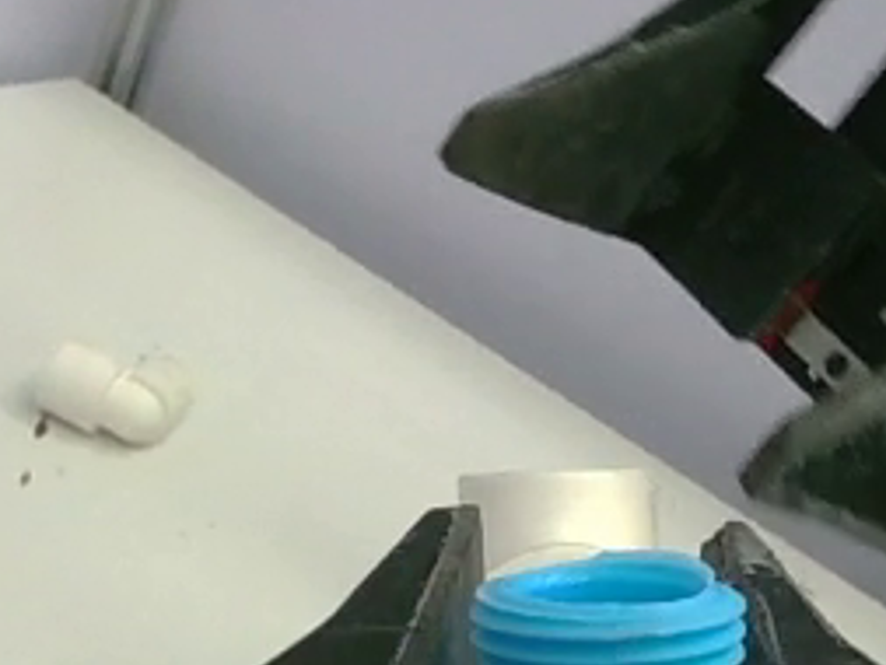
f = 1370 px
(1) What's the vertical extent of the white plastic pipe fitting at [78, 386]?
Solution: It's 3.4 cm tall.
